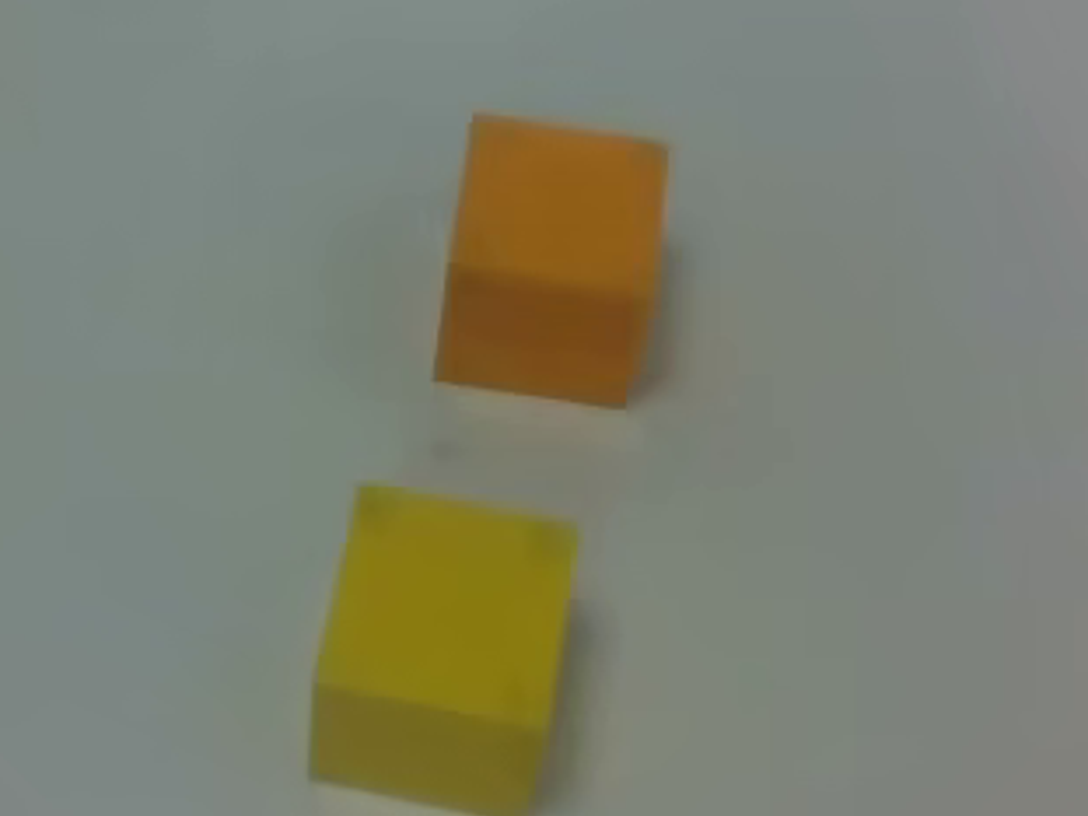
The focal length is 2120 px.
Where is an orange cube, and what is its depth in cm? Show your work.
Location: (550, 257)
Edges: (536, 393), (576, 127)
Apparent span = sqrt((576 - 536)**2 + (393 - 127)**2) = 269 px
Real span ~ 5.5 cm
Distance = focal length * real span / apparent span = 2120 * 5.5 / 269 = 43.3 cm
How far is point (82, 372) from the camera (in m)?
0.45
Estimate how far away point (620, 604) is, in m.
0.41
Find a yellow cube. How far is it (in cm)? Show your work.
Location: (442, 656)
Edges: (414, 799), (474, 504)
Apparent span = sqrt((474 - 414)**2 + (799 - 504)**2) = 301 px
Real span ~ 5.3 cm
Distance = focal length * real span / apparent span = 2120 * 5.3 / 301 = 37.3 cm
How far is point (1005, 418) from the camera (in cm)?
44.2
